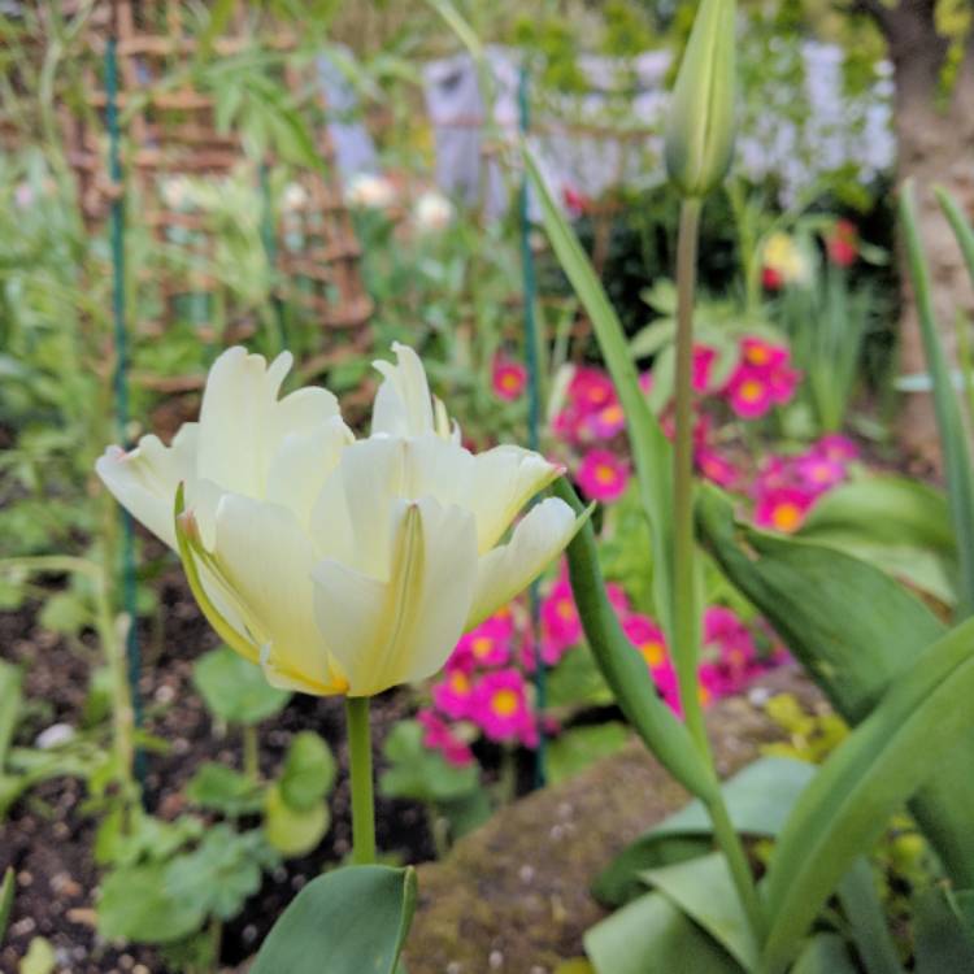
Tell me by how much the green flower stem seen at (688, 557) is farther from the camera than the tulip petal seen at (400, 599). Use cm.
10.8
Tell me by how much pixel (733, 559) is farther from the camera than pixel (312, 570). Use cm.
12.2
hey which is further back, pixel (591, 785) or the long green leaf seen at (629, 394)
pixel (591, 785)
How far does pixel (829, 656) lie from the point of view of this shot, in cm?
41.7
